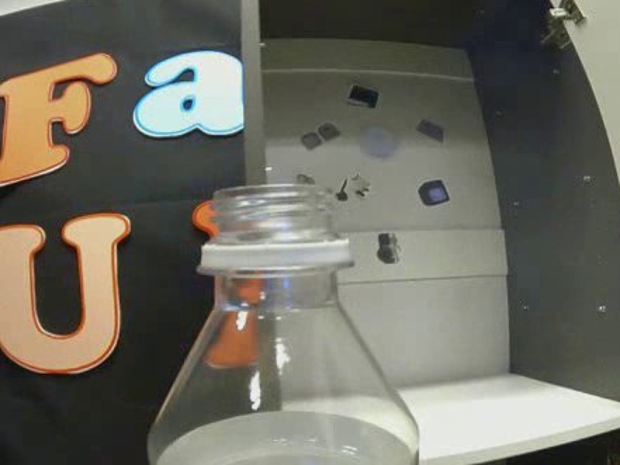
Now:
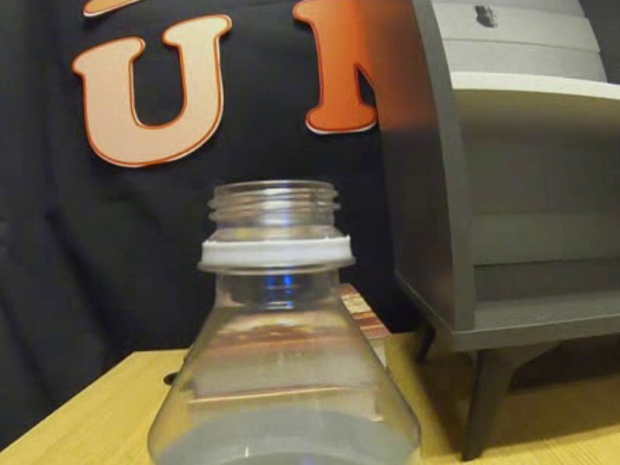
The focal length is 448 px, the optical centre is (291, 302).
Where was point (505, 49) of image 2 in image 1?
[401, 293]
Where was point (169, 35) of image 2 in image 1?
[68, 232]
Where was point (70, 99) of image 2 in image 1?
out of view
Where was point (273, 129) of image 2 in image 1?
[167, 350]
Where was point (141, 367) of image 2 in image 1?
out of view
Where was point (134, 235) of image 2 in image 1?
[40, 431]
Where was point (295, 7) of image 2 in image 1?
[196, 211]
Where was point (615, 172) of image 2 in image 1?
hidden
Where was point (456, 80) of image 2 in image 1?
out of view
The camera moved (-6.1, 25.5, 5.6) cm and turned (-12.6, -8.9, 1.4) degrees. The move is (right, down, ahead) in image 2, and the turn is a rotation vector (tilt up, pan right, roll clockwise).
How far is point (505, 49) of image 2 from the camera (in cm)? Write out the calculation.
Match in image 1: (401, 293)
Lens distortion: too large to triangulate
Depth by eye ~ 49.1 cm
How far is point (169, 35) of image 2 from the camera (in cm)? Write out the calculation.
Match in image 1: (68, 232)
Lens distortion: too large to triangulate
Depth by eye ~ 64.9 cm
